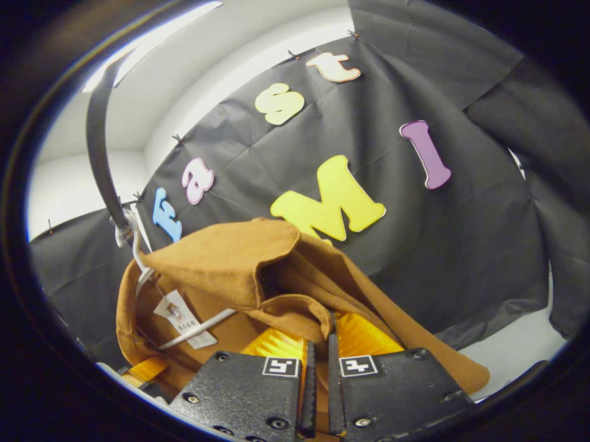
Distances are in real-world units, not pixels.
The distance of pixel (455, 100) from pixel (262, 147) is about 34.0 in.
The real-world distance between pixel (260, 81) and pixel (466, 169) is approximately 40.0 in.
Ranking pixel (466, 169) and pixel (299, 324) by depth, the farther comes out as pixel (466, 169).
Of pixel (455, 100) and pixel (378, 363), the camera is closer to pixel (378, 363).
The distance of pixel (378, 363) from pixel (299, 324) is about 2.2 in.
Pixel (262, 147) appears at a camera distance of 29.3 in.
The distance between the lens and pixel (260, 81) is 28.7 in.
